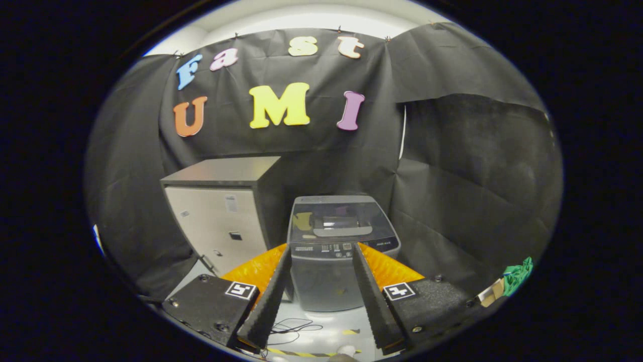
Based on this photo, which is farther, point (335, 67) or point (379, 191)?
point (379, 191)

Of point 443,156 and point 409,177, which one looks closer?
point 443,156

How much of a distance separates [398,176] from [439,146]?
243 mm

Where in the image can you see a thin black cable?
(294, 328)

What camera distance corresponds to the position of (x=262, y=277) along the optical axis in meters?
0.082

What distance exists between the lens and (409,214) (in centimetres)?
65.1

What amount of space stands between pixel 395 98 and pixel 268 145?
568 millimetres

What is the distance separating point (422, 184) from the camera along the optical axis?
23.54 inches

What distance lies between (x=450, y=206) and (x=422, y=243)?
0.229 m

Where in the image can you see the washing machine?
(336, 251)

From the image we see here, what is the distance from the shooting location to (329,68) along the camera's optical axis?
1.572 feet

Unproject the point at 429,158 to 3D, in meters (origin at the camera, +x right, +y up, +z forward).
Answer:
(0.419, 0.113, 0.554)

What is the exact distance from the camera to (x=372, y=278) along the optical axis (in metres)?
0.083

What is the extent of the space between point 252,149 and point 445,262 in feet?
3.005

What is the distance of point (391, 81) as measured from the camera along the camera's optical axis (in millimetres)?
513

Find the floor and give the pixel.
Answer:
(321, 327)

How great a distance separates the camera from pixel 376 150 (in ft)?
2.112

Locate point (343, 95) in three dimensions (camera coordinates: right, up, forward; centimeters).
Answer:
(6.9, 39.4, 54.5)

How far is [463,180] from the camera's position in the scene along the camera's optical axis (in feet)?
1.335

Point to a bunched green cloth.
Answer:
(517, 275)

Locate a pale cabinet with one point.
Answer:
[221,221]
